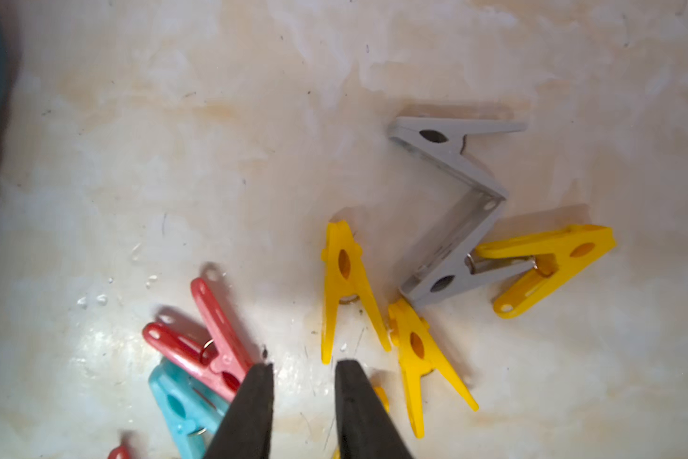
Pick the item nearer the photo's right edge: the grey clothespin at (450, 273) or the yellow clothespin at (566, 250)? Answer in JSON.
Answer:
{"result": "the yellow clothespin"}
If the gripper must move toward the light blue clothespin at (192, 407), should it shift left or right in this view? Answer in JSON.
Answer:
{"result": "left"}
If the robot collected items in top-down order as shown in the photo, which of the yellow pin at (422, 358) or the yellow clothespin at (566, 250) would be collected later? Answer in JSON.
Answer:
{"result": "the yellow pin"}
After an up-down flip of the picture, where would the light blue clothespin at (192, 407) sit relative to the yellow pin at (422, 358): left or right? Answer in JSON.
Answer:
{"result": "left"}
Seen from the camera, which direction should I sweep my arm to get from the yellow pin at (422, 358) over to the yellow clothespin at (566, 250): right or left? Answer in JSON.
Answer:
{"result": "right"}
